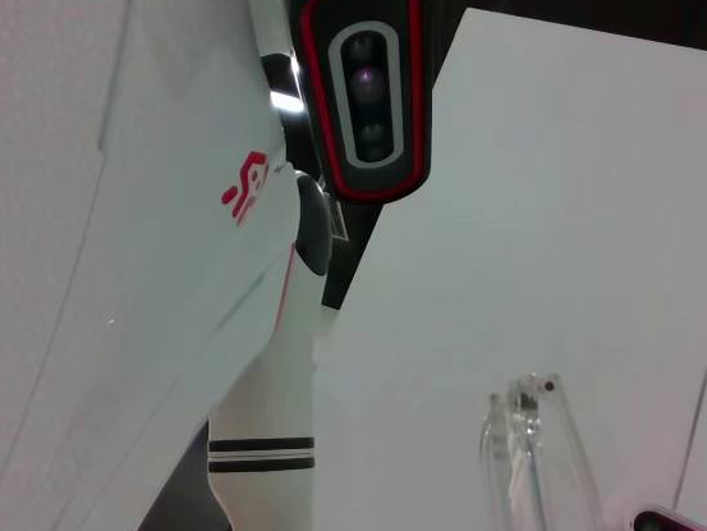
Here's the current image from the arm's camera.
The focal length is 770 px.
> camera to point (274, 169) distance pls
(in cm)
30.4
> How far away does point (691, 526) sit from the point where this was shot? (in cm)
75.5
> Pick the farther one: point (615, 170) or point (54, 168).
point (615, 170)
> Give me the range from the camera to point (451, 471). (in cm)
82.3
